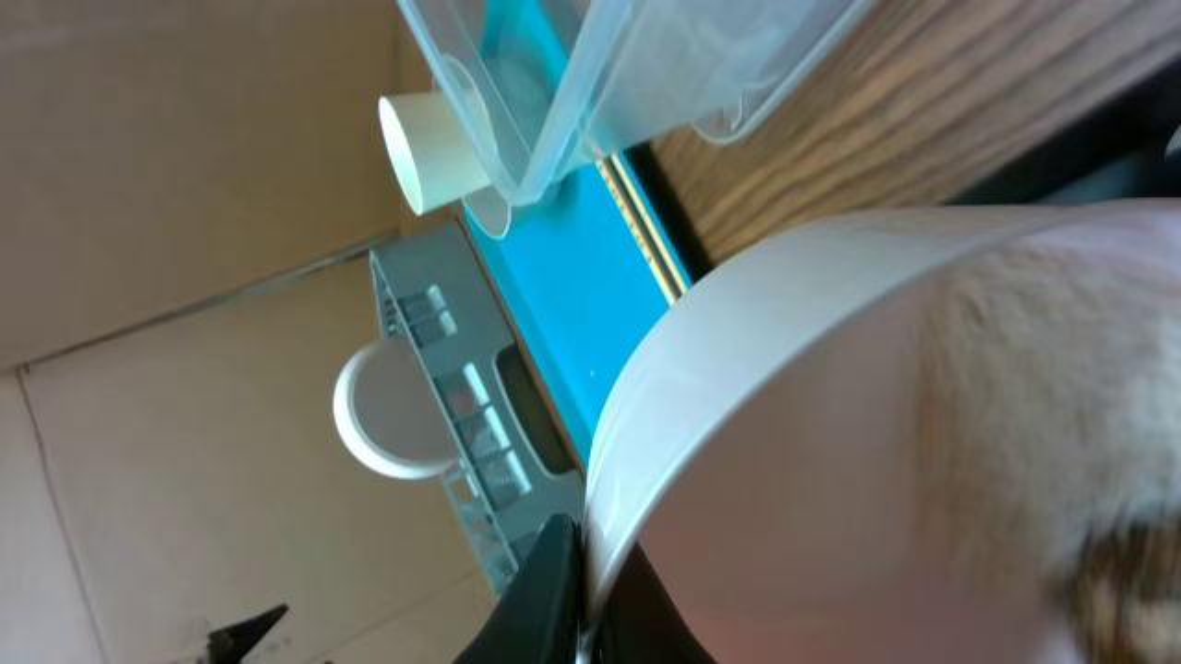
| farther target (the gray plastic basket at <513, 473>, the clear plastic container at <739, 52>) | The gray plastic basket |
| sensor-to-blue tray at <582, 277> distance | 436 mm |
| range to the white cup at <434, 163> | 368 mm |
